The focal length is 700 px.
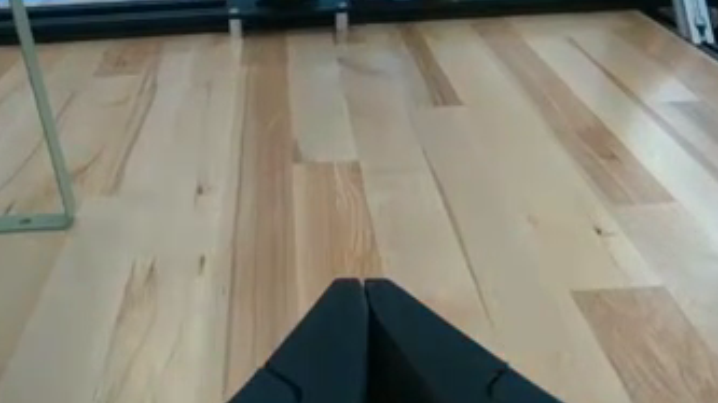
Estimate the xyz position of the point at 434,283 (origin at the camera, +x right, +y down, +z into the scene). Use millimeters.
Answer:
(37, 42, 363)

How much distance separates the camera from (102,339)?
32.5cm

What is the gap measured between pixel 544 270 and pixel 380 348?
0.994 ft

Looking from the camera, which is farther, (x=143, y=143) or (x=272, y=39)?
(x=272, y=39)

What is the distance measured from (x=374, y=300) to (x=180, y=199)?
35.8 centimetres

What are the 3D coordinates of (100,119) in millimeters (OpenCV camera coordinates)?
(-208, -66, 543)

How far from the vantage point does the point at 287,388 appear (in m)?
0.07

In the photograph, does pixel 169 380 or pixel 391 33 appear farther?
pixel 391 33

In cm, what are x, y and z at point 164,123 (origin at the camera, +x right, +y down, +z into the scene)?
(-15.2, -6.0, 53.4)

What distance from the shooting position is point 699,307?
0.35 meters

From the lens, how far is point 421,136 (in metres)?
0.51

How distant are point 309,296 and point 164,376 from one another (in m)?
0.08

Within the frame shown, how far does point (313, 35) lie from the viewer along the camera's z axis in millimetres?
713

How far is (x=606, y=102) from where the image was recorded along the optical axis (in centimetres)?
55.9

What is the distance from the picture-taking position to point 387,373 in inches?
3.38

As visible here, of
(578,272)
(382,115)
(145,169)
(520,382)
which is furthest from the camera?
(382,115)

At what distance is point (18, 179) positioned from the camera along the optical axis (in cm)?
45.9

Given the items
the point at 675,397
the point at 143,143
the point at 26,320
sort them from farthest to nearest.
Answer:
1. the point at 143,143
2. the point at 26,320
3. the point at 675,397

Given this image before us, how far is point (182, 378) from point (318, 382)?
0.829ft

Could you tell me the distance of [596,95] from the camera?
1.863 feet

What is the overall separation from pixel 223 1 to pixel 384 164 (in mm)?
387

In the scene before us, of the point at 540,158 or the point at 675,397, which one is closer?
the point at 675,397

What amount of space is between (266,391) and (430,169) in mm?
405
